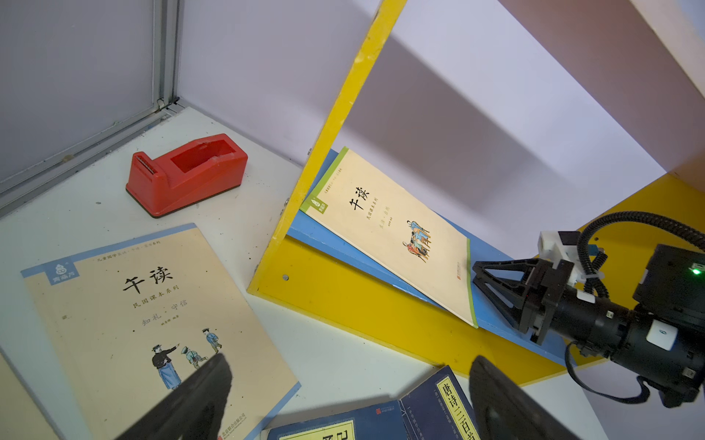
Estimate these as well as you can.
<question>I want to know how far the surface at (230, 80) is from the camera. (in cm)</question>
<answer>51.2 cm</answer>
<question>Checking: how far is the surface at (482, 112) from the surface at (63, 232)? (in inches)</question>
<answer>27.2 in</answer>
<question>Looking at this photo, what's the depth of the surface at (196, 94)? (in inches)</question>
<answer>20.9 in</answer>
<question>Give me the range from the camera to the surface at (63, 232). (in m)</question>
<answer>0.278 m</answer>
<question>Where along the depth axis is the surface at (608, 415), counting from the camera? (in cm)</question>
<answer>60.3 cm</answer>
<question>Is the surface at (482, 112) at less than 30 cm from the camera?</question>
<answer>nope</answer>
